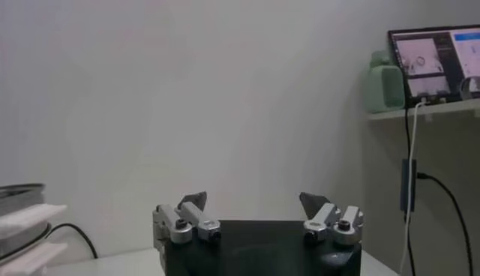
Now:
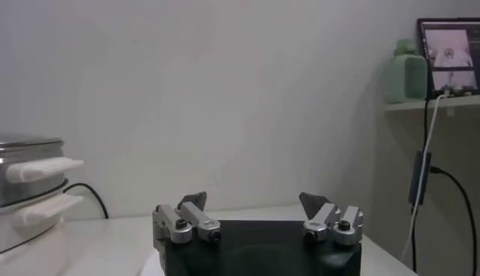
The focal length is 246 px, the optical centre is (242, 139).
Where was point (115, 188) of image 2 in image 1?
[103, 225]
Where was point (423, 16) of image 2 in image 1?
[393, 28]
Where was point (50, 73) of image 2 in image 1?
[27, 111]
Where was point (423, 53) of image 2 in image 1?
[397, 63]
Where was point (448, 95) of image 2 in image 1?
[426, 102]
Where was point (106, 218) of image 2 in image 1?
[95, 258]
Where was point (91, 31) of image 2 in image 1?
[69, 67]
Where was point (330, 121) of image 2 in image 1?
[316, 136]
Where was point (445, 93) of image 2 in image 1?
[422, 100]
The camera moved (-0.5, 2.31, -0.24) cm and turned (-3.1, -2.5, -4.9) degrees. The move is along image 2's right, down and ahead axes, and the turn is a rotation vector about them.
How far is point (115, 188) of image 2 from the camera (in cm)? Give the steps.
In image 1: (103, 225)
Lens distortion: small
Corrected for the turn = (103, 225) rotated by (3.1, 2.5, 4.9) degrees = (113, 197)
Disparity in y = 197 − 188 = 9 px, too small to triangulate
Depth ≈ 64.9 cm
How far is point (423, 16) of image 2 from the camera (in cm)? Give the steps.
In image 1: (393, 28)
Lens distortion: small
Corrected for the turn = (393, 28) rotated by (3.1, 2.5, 4.9) degrees = (422, 23)
Disparity in y = 23 − 16 = 7 px, too small to triangulate
Depth ≈ 76.6 cm
